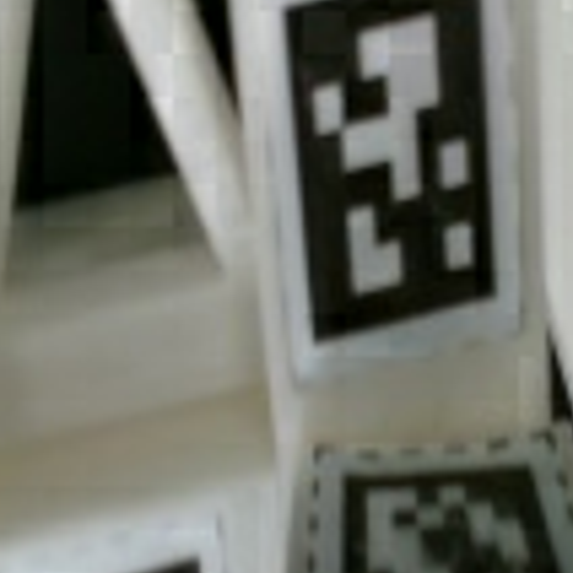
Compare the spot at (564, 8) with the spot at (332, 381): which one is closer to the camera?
the spot at (332, 381)
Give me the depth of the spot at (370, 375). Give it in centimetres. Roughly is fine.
12 cm
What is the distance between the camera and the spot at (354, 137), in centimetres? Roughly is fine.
11 cm
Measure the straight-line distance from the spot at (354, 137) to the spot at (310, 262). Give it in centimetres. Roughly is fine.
1 cm
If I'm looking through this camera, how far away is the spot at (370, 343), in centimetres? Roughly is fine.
11 cm
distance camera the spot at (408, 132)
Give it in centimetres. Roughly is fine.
11 cm
